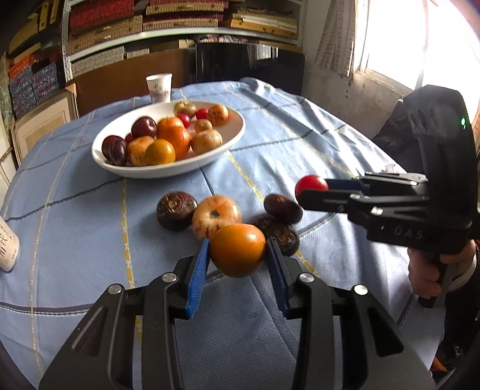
Mirror the photo across its vertical centre line. From the paper cup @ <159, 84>, which way is the orange round fruit @ <239, 245> now, left or right? Left
When the paper cup and the orange round fruit @ <239, 245> are slid together sideways, which edge of the paper cup makes contact, left or right? Right
A helper must lay a rope straight from the camera to one object. Which requires the longest rope, the orange round fruit @ <239, 245> or the paper cup? The paper cup
If the photo were flipped upside down, which of the tomato @ <312, 182> or the orange round fruit @ <239, 245> would end up nearer the top edge? The orange round fruit
If you stood in front of the camera looking at it, would the white fruit bowl @ <157, 109> be on your right? Yes
Does reaching the tomato @ <312, 182> with the camera take a longer move than reaching the paper cup? No
